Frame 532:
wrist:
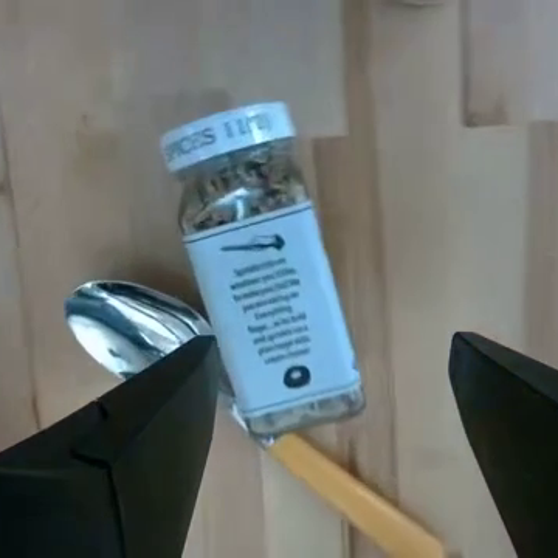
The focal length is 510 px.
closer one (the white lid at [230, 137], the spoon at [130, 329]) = the white lid
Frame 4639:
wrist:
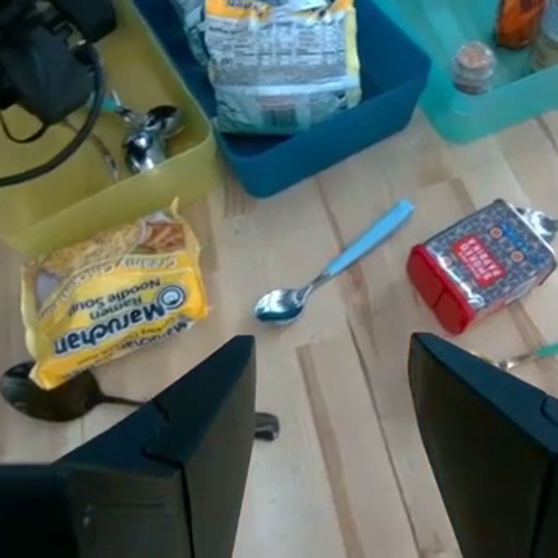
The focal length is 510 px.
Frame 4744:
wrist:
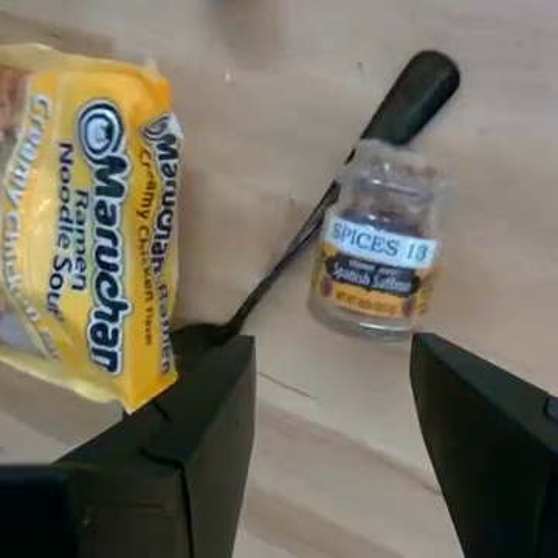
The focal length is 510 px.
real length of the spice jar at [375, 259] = 6.2 cm
